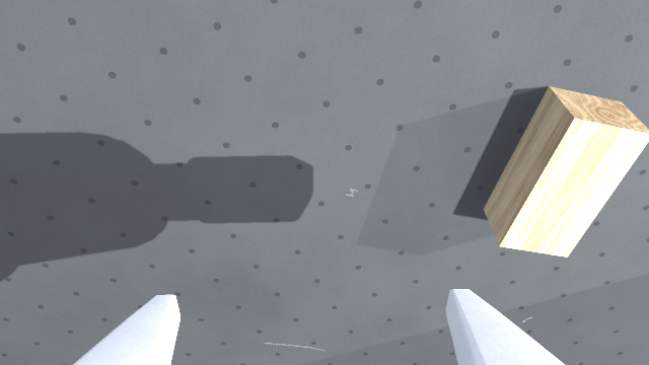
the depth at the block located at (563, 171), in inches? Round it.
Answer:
6 in
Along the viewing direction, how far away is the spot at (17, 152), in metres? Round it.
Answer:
0.16 m
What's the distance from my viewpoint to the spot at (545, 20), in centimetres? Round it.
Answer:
14 cm
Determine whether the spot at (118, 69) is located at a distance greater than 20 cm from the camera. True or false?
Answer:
False
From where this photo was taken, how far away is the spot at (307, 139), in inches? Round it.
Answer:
6 in
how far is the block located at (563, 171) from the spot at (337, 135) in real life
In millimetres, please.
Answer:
63 mm
